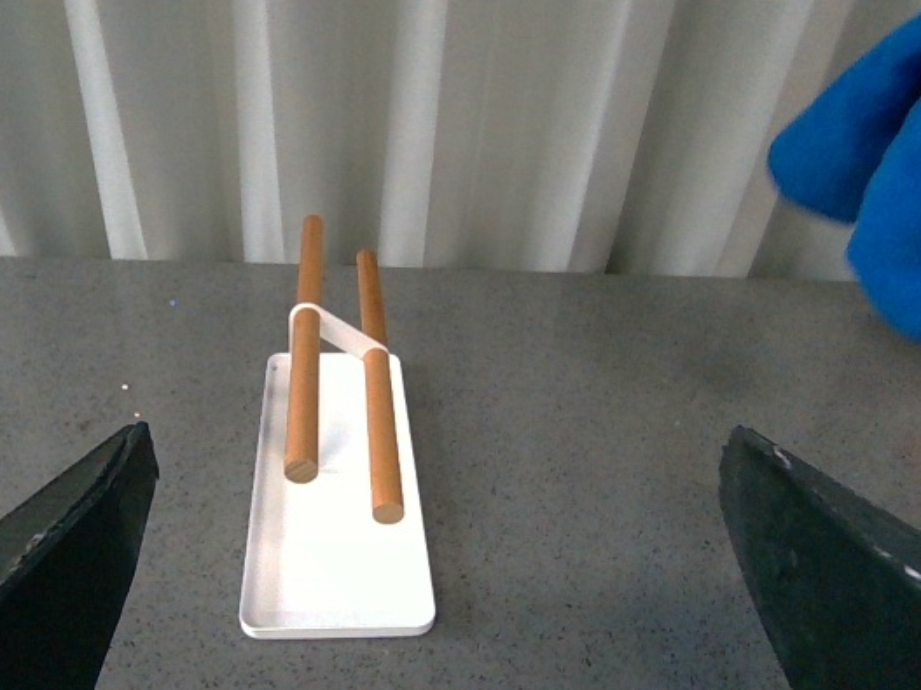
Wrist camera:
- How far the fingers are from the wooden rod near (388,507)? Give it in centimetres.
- The gap is 22.1 centimetres.
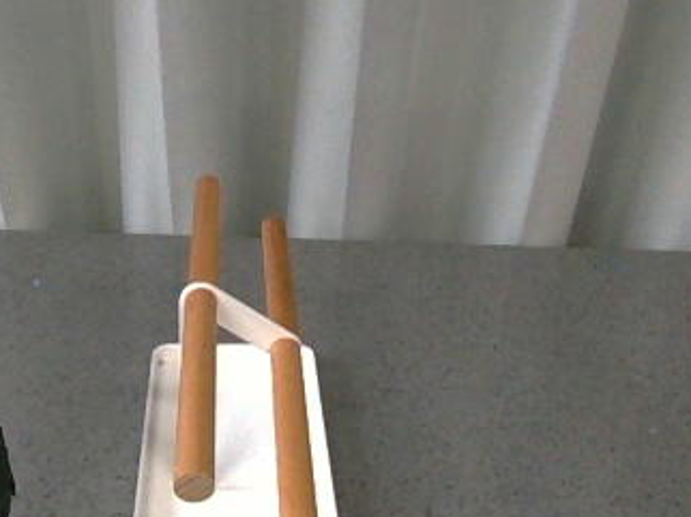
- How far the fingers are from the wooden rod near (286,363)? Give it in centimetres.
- The gap is 30.2 centimetres.
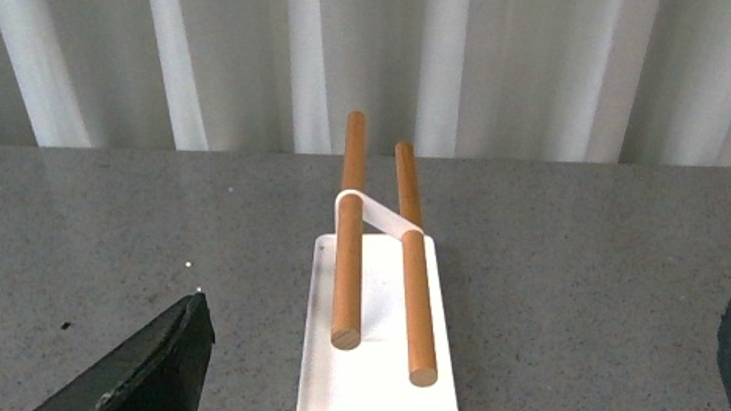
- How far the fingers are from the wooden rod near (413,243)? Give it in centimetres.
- The gap is 30.6 centimetres.
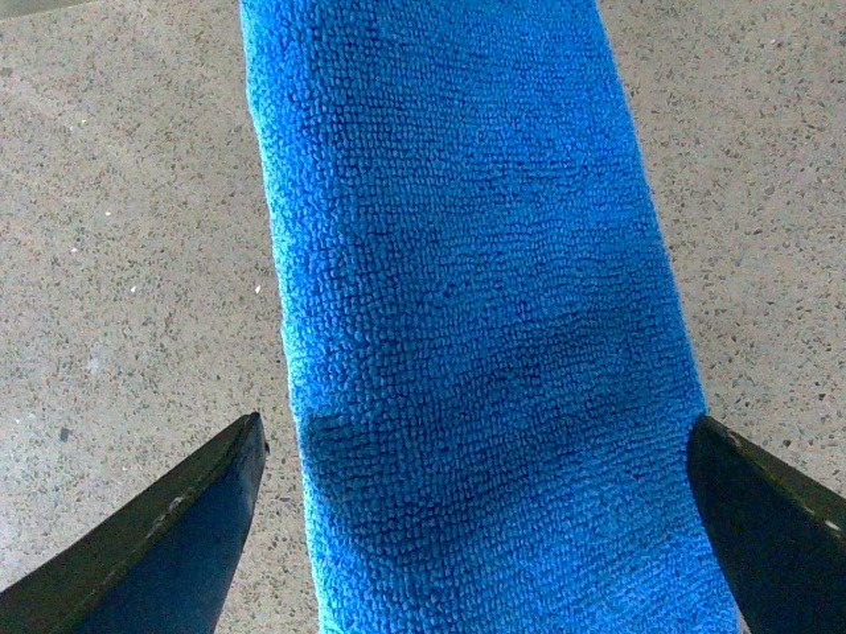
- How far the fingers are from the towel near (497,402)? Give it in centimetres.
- The gap is 1.0 centimetres.
